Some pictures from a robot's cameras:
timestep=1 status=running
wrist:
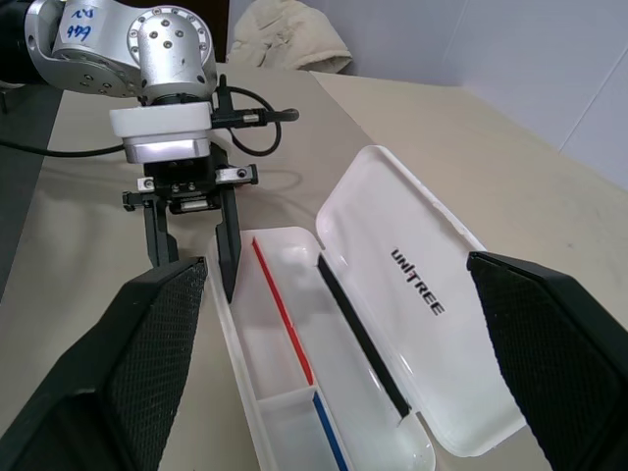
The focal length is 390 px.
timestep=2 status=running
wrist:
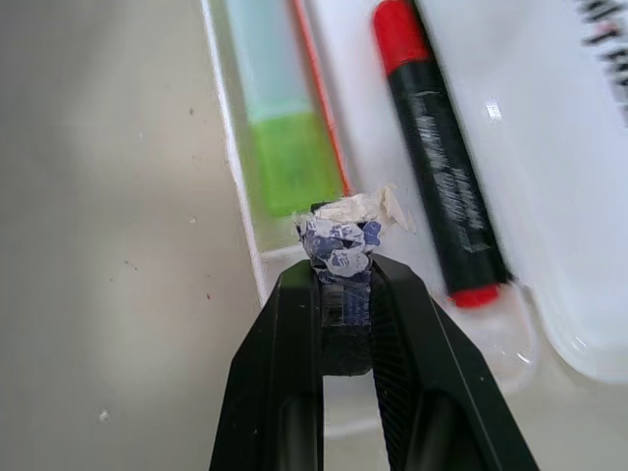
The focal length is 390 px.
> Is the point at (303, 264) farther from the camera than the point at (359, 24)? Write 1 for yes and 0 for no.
0
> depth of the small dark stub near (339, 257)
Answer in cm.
~8.9 cm
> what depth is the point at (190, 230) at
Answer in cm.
~15.9 cm
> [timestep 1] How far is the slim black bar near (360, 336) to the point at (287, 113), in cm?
~15.7 cm
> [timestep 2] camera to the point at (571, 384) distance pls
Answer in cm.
~13.8 cm
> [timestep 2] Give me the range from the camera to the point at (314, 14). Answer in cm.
~16.9 cm
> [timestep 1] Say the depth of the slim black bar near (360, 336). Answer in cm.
~26.6 cm
